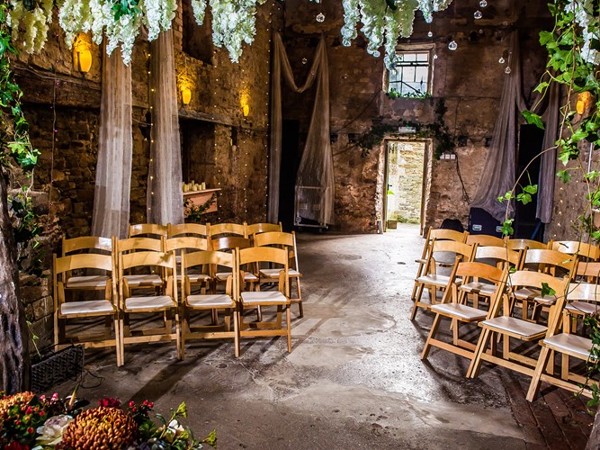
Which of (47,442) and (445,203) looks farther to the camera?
(445,203)

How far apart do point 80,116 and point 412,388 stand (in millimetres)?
4266

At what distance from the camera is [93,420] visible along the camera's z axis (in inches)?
58.4

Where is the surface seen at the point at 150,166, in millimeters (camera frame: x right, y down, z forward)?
(-1861, -723, 6172)

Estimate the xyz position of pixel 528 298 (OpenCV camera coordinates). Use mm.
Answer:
(2069, 664, 4509)

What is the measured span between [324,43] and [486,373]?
8787mm

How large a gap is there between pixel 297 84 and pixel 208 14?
4.07 meters

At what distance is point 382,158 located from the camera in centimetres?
1136

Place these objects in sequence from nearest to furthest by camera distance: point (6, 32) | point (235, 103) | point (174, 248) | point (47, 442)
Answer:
point (47, 442), point (6, 32), point (174, 248), point (235, 103)

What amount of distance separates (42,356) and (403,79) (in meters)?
9.78

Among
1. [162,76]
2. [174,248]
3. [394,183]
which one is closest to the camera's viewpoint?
[174,248]

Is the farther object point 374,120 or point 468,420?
point 374,120

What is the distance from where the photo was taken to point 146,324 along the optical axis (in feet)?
15.1

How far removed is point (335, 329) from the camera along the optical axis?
4.69m

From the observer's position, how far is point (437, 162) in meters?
11.0

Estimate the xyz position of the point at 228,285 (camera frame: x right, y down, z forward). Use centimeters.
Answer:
(-59, 50, 410)

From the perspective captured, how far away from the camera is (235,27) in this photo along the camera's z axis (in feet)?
7.43

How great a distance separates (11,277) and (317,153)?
9.28m

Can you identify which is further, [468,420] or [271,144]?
[271,144]

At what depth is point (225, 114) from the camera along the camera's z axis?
27.6 ft

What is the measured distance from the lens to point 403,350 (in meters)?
4.23

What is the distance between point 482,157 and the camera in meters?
10.8

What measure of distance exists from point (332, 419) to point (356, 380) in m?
0.63
